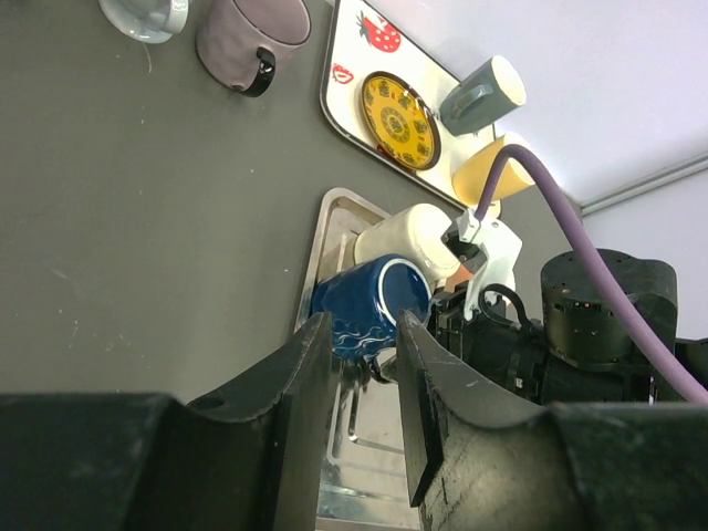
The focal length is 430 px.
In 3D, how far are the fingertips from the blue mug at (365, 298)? approximately 220 mm
